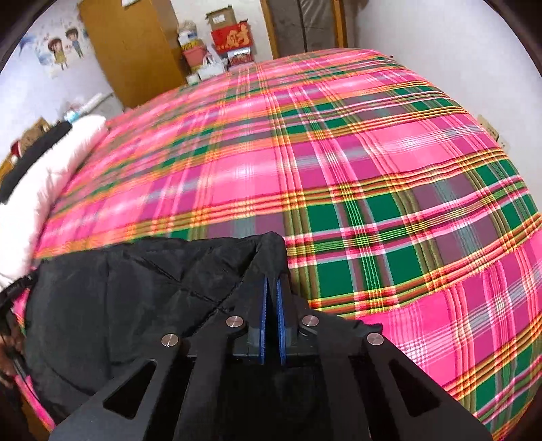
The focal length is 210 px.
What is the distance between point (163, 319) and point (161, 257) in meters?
0.07

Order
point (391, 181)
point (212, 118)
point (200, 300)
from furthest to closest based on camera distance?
point (212, 118), point (391, 181), point (200, 300)

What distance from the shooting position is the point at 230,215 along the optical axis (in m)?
0.27

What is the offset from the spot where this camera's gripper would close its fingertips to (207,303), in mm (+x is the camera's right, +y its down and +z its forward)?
(-60, 35, 54)

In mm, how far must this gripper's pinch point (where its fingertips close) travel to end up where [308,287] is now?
86

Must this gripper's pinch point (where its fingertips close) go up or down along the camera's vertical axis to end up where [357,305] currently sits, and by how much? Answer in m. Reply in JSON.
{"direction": "down", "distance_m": 0.040}

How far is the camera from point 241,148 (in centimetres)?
35.2

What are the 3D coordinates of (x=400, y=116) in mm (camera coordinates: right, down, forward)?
(245, -208, 293)

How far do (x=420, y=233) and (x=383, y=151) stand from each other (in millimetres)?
144

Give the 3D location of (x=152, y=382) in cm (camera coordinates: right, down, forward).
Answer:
(-3.4, 4.5, 4.1)

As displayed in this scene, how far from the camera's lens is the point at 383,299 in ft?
0.58

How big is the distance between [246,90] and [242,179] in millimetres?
411

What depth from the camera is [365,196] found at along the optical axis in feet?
0.79

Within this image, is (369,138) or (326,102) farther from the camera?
(326,102)

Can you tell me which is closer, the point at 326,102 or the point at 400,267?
the point at 400,267

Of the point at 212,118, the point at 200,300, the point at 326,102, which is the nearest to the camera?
the point at 200,300

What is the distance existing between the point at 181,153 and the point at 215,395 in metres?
0.45

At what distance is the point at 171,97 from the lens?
0.72m

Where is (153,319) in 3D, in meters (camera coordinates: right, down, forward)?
(-0.123, 0.097, 0.180)

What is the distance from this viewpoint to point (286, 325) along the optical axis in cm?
7.2

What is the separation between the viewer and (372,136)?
0.951ft

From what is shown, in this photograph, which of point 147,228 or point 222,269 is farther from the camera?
point 147,228

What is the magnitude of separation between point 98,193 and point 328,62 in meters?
0.83

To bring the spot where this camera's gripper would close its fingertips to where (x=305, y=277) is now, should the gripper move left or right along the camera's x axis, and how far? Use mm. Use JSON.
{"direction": "right", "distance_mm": 36}

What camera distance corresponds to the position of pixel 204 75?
5.336 feet

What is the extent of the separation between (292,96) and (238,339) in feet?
1.70

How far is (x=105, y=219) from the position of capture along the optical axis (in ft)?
1.12
